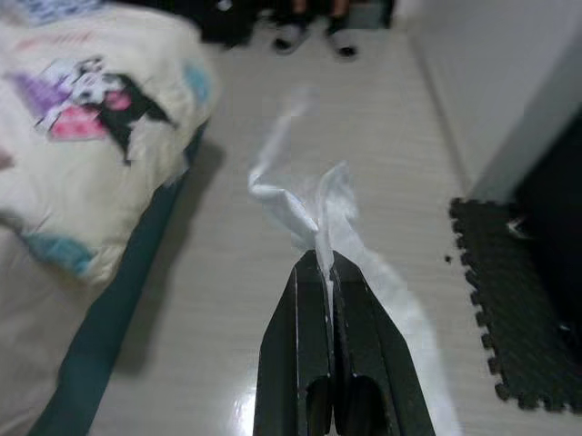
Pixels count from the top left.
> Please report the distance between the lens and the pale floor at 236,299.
907 millimetres
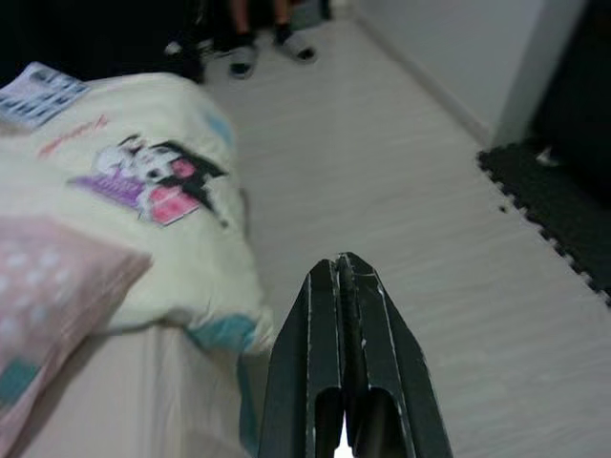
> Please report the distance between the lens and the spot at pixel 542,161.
1133 millimetres
